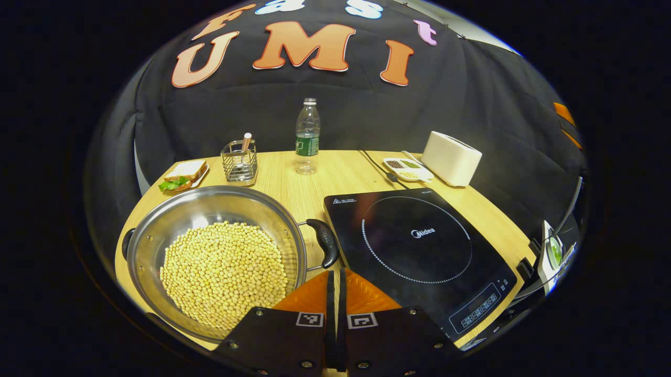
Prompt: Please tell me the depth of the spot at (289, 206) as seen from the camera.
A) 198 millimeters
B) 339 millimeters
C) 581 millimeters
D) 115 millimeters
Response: B) 339 millimeters

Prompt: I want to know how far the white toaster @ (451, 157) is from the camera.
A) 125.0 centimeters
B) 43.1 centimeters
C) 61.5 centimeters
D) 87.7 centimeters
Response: B) 43.1 centimeters

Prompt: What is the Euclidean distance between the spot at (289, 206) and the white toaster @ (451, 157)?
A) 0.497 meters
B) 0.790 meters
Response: A) 0.497 meters

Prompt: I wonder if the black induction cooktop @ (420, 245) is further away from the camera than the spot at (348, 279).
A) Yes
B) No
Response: A) Yes

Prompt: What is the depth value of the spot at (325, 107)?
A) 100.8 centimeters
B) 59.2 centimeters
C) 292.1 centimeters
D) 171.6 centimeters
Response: B) 59.2 centimeters

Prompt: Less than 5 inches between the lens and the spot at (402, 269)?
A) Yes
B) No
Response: B) No

